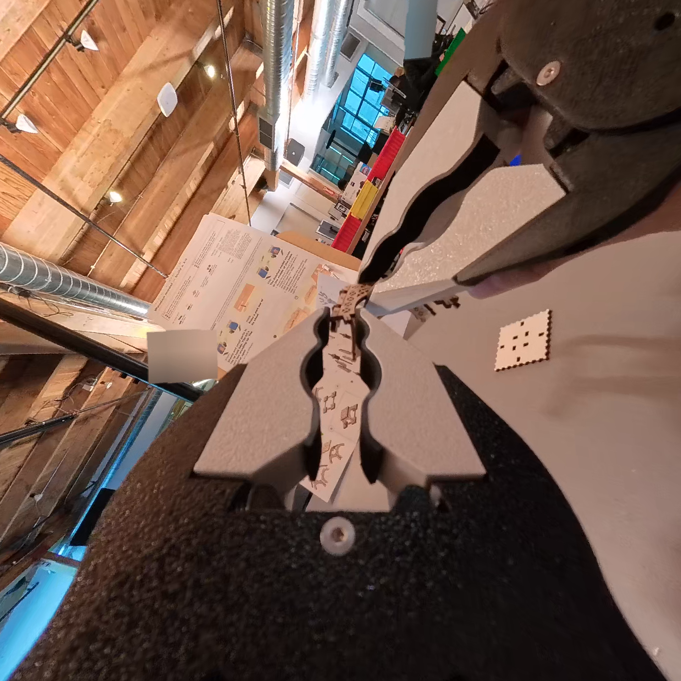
From the notched square plate at (523, 341), how far is the surface at (597, 314)? Answer in m.
0.05 m
What's the depth of the notched square plate at (523, 341) in this frame? Answer in m.
0.24 m
Out of the surface at (100, 300) and the surface at (597, 314), which one is the farther away?
The surface at (100, 300)
